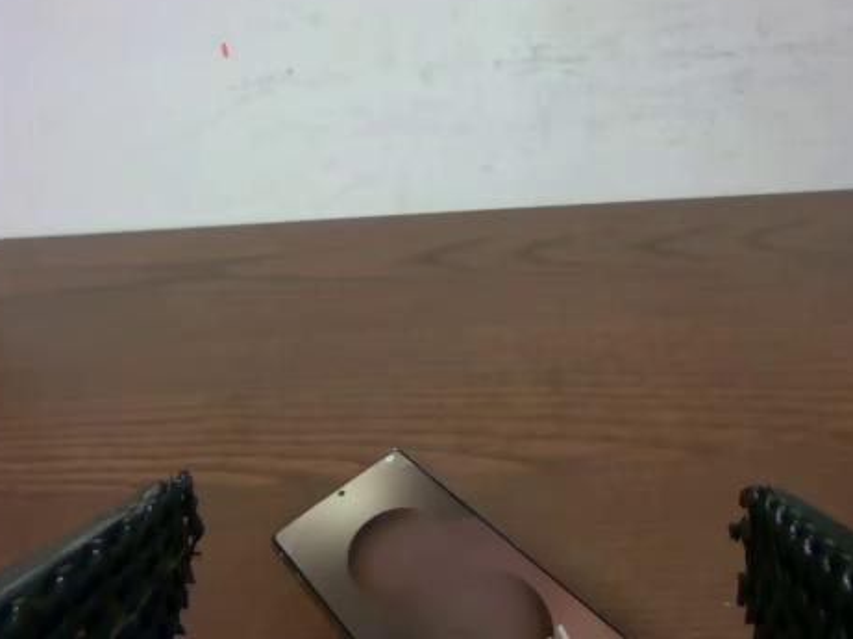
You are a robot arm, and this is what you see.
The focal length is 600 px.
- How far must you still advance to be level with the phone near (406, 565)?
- 11 cm
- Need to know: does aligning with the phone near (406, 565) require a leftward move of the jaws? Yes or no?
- yes
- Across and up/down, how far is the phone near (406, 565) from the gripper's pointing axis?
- left 3 cm, down 14 cm
